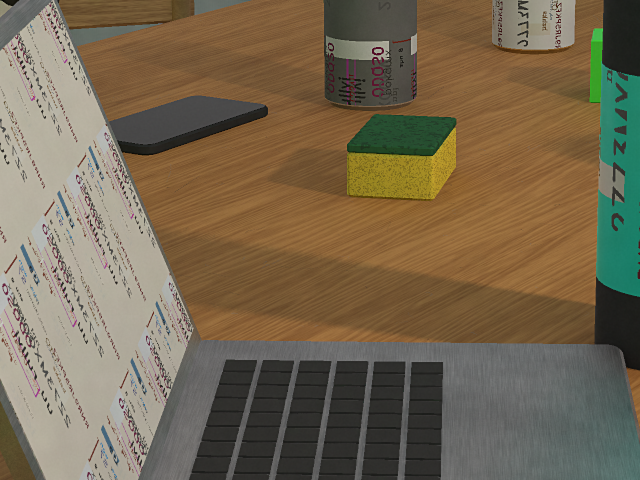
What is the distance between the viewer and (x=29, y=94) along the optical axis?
3.218 ft

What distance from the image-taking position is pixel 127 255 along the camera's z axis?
1.050 m

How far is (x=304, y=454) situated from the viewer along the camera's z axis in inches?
38.60

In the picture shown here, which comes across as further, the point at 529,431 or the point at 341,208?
the point at 341,208

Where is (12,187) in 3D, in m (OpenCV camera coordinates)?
(-0.129, -0.022, 0.905)

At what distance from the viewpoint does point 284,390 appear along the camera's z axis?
1.061 metres

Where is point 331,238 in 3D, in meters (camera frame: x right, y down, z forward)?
(0.007, -0.001, 1.363)

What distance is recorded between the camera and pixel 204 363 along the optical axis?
1103 mm

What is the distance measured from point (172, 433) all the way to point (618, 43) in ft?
0.987

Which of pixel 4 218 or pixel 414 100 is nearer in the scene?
pixel 4 218

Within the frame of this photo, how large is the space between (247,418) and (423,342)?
14.0 cm

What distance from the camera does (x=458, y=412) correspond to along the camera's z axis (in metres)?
1.032

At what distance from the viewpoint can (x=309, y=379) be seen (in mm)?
1076

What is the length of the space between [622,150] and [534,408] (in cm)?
15.0

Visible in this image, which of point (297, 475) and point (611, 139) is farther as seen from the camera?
point (611, 139)

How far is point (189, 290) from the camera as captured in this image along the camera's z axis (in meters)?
1.262

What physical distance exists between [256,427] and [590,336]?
0.790 ft
